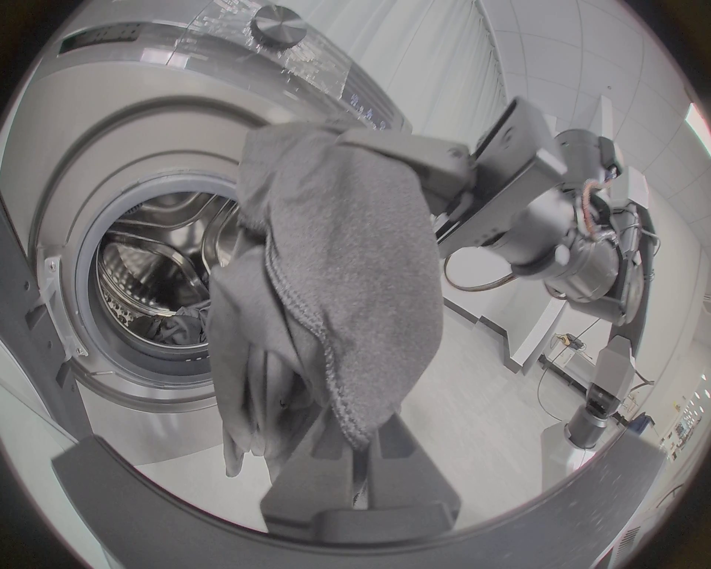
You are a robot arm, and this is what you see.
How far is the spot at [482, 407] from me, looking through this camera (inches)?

33.5

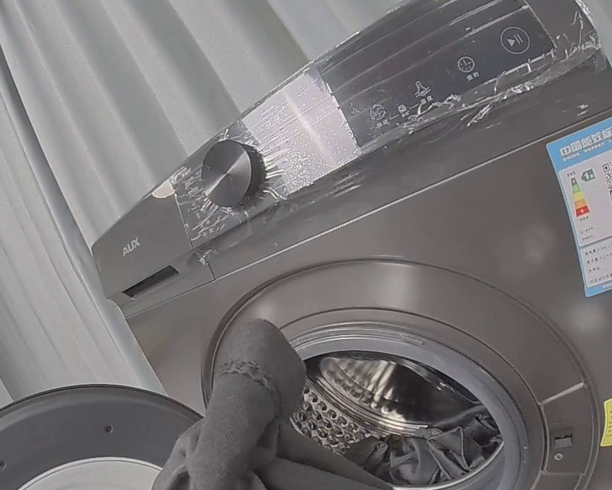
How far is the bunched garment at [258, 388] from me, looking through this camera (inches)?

3.2

